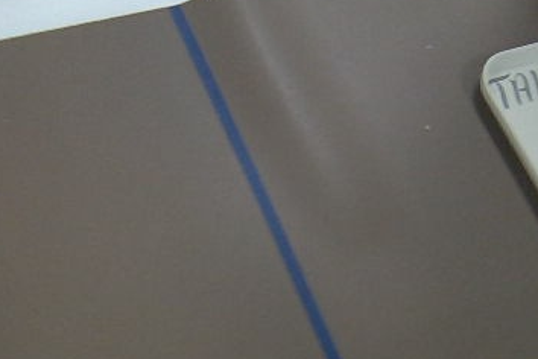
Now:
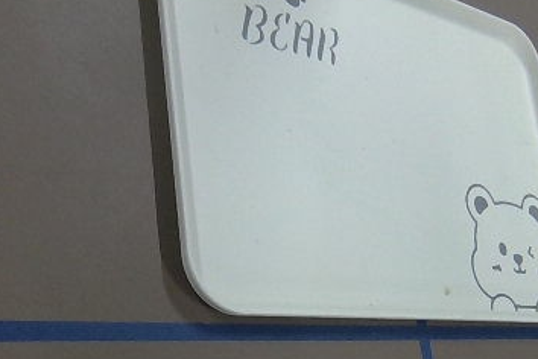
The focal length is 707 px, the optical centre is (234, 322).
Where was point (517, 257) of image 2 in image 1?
out of view
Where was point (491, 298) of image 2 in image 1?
out of view
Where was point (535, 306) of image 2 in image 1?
out of view
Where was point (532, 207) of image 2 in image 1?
out of view
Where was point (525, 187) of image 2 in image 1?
out of view
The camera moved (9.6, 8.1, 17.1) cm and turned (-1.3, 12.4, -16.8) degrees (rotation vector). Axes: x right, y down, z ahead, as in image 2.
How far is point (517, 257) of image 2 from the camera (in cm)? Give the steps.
In image 1: out of view, so can't triangulate
Depth by eye ≈ 55.5 cm
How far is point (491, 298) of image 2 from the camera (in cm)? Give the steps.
In image 1: out of view, so can't triangulate
Depth by eye ≈ 52.5 cm
